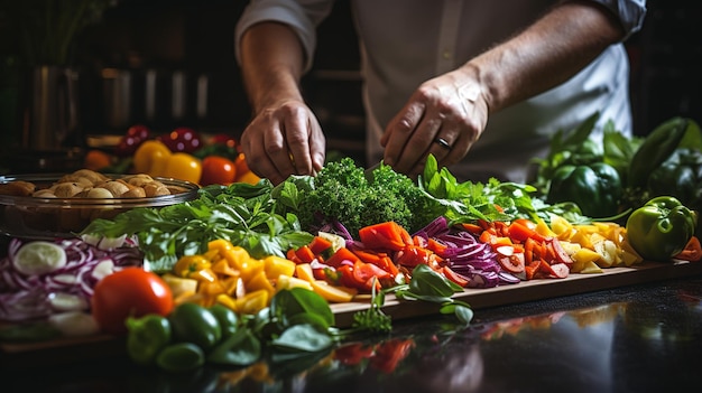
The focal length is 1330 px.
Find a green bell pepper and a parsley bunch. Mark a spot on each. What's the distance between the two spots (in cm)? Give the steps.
Green bell pepper: at (588, 188), depth ~ 164.7 cm
Parsley bunch: at (358, 198), depth ~ 138.6 cm
Offset across the image ~ 28.6 cm
Depth offset = 164.7 - 138.6 = 26.1 cm
Straight-line distance = sqrt(offset across the image**2 + depth offset**2) = sqrt(28.6**2 + 26.1**2) = 38.7 cm
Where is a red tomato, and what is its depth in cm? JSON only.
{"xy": [129, 298], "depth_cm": 115.0}
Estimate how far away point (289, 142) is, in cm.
150.1
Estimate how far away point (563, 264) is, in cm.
138.1
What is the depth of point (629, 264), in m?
1.44
